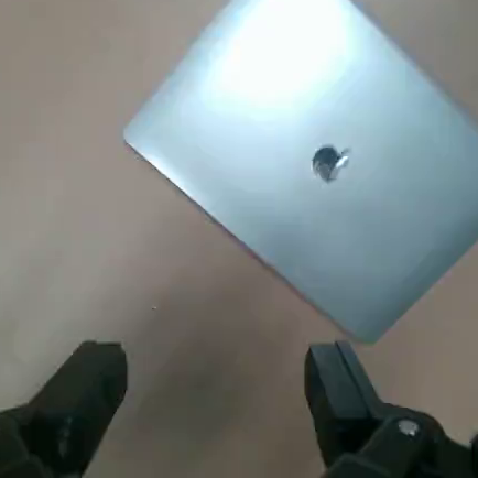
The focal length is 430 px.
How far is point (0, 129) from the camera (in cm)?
37.6
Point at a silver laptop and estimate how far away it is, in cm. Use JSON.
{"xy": [295, 122], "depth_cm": 36.9}
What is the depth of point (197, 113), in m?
0.37
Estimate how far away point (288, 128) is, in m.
0.37
